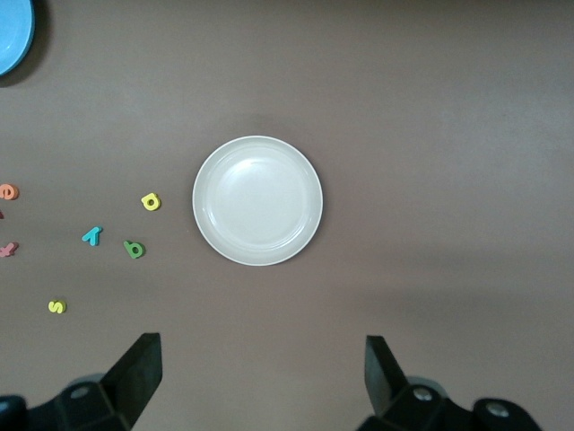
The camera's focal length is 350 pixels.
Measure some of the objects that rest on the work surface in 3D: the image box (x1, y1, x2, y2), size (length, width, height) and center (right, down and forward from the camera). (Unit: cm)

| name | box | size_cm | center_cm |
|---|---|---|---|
| white plate | [192, 136, 323, 266] | [19.4, 19.4, 2.0] | [-4.5, -2.1, 54.2] |

